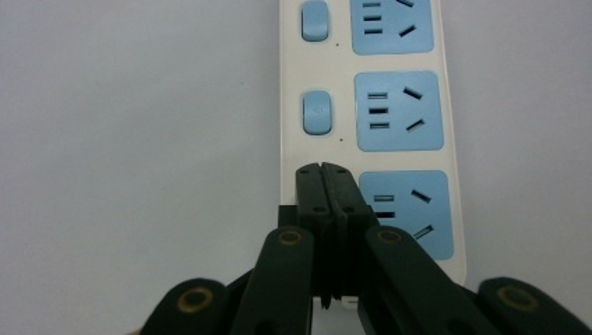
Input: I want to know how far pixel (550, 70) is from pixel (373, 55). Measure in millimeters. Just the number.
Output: 103
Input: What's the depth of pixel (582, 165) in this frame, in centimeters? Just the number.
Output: 14.7
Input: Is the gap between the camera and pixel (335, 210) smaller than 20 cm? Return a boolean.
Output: true
